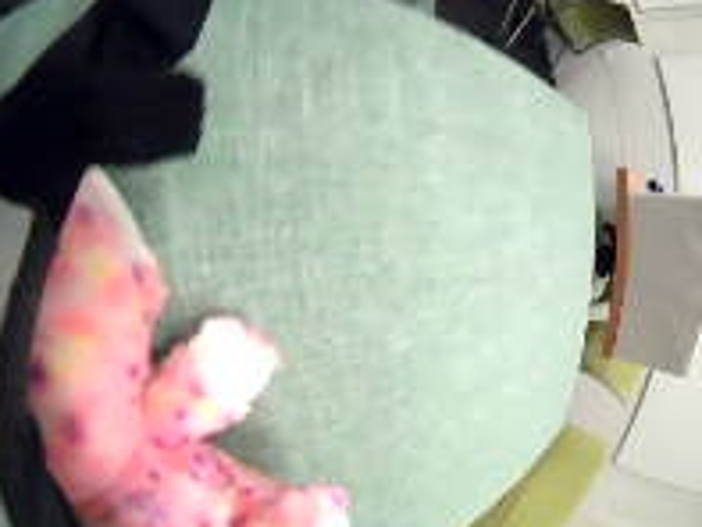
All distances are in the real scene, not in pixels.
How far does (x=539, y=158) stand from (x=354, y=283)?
16.8 centimetres

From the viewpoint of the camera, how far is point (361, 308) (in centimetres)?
11.2

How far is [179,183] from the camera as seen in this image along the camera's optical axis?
78mm

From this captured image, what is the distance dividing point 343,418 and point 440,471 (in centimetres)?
10.5

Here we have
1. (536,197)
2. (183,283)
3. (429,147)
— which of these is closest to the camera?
(183,283)

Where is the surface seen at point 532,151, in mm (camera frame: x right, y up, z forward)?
(125, 82, 157)

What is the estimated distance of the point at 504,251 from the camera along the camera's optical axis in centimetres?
15.1

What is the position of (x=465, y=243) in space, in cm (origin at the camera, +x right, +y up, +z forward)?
(6.0, 1.1, 13.4)

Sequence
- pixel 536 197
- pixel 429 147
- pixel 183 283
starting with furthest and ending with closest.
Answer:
pixel 536 197, pixel 429 147, pixel 183 283

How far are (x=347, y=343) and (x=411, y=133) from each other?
3.82 inches

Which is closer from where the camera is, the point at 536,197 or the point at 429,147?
the point at 429,147

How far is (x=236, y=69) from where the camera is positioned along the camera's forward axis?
0.080 meters

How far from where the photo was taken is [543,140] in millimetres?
163

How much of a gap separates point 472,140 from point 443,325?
10.2cm

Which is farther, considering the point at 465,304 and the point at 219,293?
the point at 465,304

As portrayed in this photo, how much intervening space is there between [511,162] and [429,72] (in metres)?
0.076

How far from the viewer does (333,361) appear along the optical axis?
10.9 centimetres

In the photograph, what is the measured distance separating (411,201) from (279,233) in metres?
0.059

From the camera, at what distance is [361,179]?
10.6 centimetres

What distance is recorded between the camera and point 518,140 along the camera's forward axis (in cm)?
14.8

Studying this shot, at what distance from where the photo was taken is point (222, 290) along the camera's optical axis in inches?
3.45

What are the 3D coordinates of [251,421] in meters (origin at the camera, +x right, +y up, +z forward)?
(-0.042, -0.064, 0.096)
